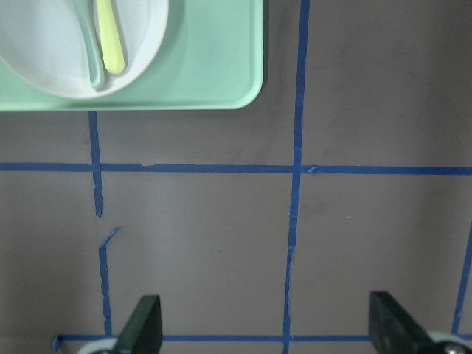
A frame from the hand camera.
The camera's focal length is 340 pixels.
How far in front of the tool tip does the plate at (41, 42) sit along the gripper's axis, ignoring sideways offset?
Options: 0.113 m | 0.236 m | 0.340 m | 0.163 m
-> 0.236 m
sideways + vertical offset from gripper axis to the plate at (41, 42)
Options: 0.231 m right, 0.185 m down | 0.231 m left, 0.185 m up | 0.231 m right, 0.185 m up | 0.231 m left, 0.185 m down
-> 0.231 m left, 0.185 m up
